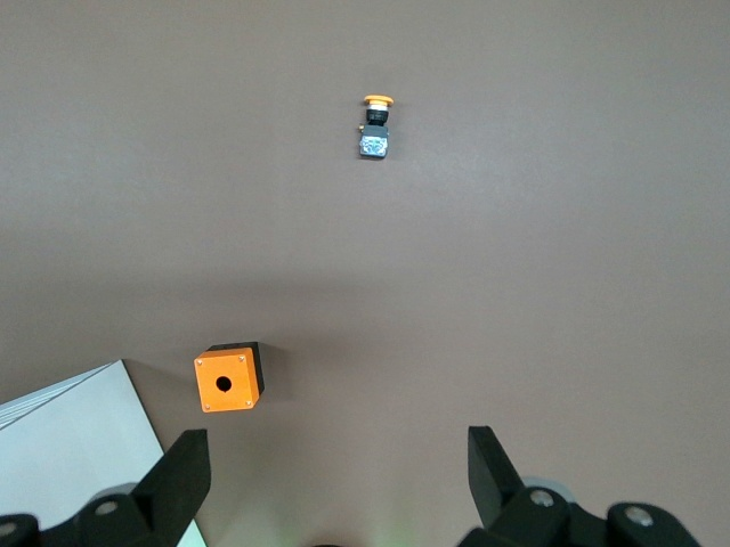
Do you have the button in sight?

Yes

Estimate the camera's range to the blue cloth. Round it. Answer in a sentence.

I can't see the blue cloth here.

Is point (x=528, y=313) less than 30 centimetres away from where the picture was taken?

No

